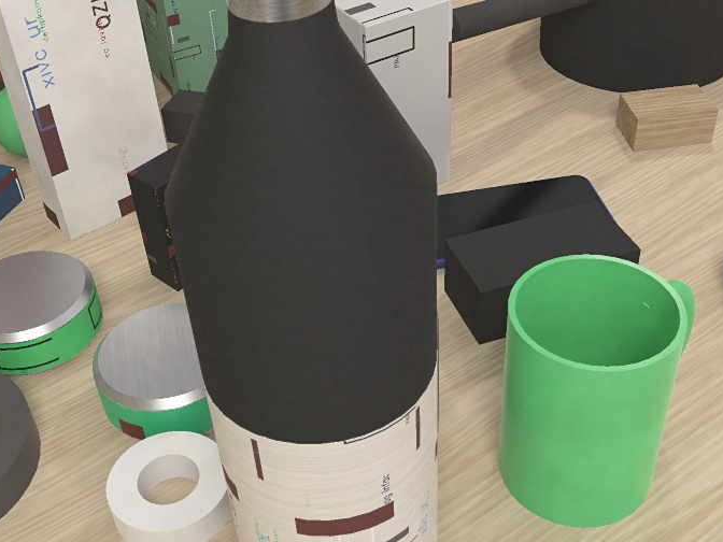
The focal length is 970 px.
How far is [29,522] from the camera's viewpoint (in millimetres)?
496

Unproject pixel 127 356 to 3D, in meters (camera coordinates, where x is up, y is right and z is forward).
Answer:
(-0.048, -0.131, 0.537)

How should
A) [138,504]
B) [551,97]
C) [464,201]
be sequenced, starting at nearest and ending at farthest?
[138,504], [464,201], [551,97]

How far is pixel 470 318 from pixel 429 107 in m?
0.16

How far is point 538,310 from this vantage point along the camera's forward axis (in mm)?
480

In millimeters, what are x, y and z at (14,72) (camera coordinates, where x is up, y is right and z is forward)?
(125, -218, 601)

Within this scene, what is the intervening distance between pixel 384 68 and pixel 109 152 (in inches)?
7.83

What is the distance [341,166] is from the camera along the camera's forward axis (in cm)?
27.6

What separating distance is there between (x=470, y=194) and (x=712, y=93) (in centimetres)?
24.4

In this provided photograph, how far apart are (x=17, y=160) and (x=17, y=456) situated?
0.34 meters

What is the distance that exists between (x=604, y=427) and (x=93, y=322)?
0.32m

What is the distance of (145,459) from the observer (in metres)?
0.50

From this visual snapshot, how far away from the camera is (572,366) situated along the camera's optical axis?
41.3 centimetres

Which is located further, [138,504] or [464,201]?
[464,201]

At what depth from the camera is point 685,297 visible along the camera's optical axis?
47.8cm

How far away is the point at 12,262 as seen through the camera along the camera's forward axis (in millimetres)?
607

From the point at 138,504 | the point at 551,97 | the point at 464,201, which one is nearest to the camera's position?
the point at 138,504

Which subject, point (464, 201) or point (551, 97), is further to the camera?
point (551, 97)

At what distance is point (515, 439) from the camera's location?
0.47 meters

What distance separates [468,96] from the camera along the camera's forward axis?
0.80 meters

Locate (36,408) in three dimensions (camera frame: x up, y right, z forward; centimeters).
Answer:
(-8.0, -19.0, 55.8)

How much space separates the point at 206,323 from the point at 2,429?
0.26m
